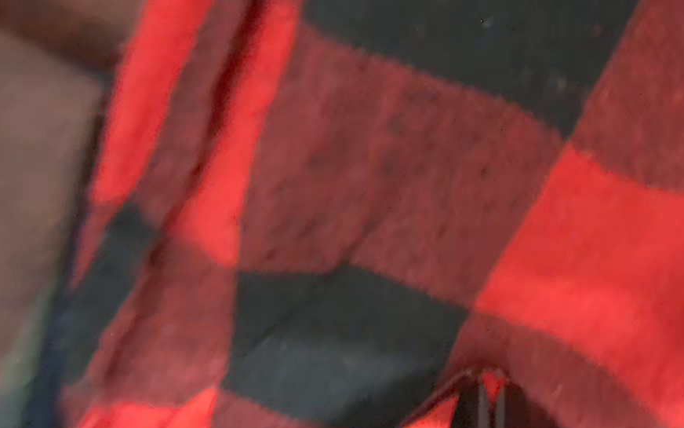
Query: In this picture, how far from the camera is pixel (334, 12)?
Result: 8.4cm
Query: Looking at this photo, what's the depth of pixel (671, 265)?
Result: 8.1cm
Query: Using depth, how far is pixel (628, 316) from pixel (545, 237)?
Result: 2.0cm
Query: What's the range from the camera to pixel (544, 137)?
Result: 8.0cm
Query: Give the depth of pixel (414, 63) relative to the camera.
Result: 8.2cm
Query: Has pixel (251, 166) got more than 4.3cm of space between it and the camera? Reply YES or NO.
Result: YES
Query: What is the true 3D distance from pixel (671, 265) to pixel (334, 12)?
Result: 6.9cm
